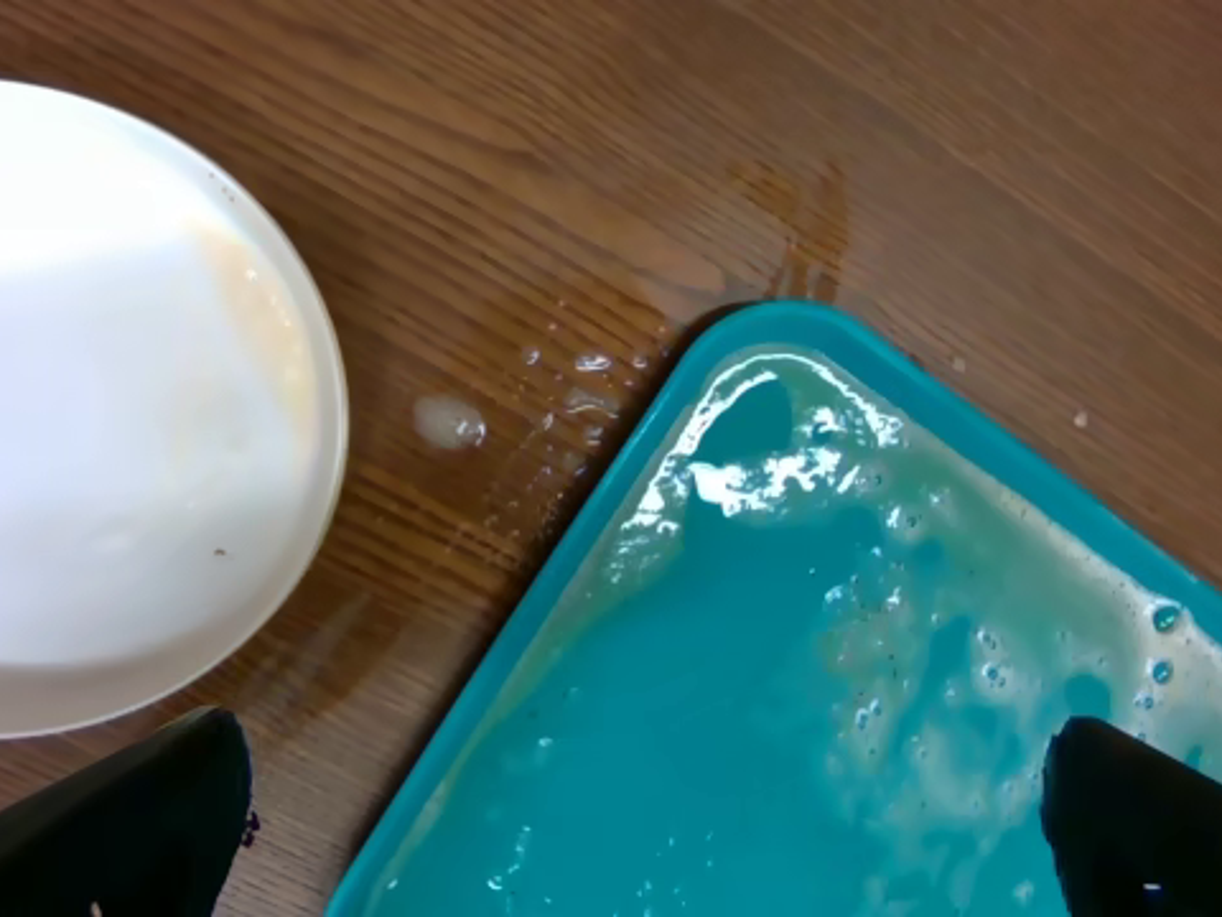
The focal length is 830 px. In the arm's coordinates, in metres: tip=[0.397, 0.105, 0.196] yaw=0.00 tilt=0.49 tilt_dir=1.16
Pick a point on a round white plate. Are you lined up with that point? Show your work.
Round white plate: at (36, 406)
Where the gripper would land: (523, 548)
Offset right in the picture ≈ -0.153 m
Offset up in the picture ≈ 0.047 m
Picture right, in the arm's axes = (cos(yaw), sin(yaw)) = (cos(0.00), sin(0.00)) = (1.000, 0.000)
Picture up, in the arm's axes = (-sin(yaw), cos(yaw)) = (0.000, 1.000)
Move = offset right · picture right + offset up · picture up = -0.153 · (1.000, 0.000) + 0.047 · (0.000, 1.000) = (-0.153, 0.047) m
Target = tip + move = (0.397, 0.105) + (-0.153, 0.047) = (0.244, 0.152) m
Distance to move = √((-0.153)² + 0.047²) = 0.160 m
Lined up (within 0.02 m)? 0.160 ≥ 0.02, so no
